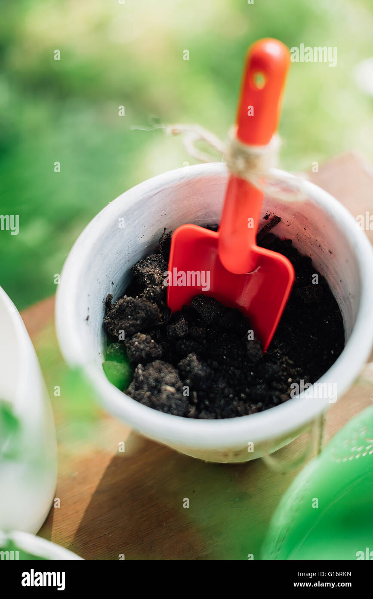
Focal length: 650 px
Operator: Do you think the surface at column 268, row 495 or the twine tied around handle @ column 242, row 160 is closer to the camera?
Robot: Going with the twine tied around handle @ column 242, row 160.
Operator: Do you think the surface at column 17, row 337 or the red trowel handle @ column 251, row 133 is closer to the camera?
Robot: Going with the red trowel handle @ column 251, row 133.
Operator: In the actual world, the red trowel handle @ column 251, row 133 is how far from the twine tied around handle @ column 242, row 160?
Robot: Best guess: 1.5cm.
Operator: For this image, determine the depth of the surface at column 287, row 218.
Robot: 43.0cm or so.
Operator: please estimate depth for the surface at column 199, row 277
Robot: Around 43.0cm.
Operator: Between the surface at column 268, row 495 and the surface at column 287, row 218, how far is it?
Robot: Somewhere around 19.4cm.
